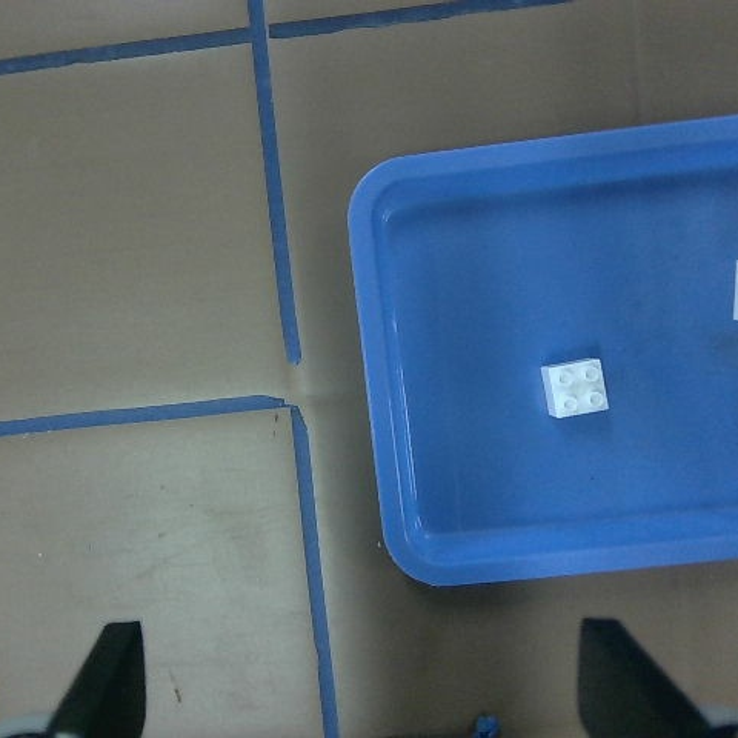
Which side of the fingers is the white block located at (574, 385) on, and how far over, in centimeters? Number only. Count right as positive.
14.7
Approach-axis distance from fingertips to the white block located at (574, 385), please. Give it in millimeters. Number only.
282
